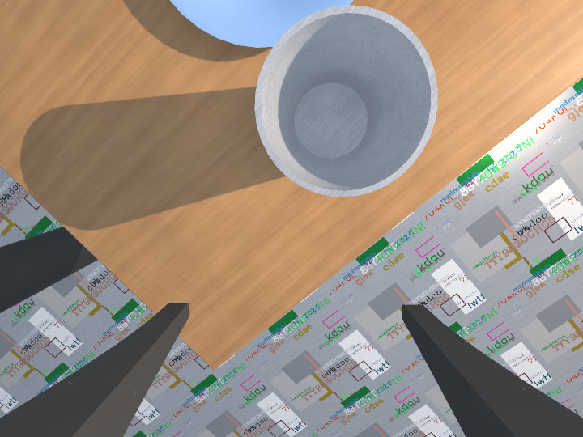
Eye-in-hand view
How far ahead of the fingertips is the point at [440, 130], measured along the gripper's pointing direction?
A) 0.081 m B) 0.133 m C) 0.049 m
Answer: B) 0.133 m
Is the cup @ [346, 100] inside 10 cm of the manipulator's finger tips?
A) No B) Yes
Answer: A) No
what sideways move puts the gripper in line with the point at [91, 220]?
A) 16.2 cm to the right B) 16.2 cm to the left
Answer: B) 16.2 cm to the left
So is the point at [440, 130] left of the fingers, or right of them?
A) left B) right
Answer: B) right
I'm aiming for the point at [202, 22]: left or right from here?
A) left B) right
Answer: A) left
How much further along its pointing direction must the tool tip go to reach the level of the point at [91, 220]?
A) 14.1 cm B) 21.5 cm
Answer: A) 14.1 cm
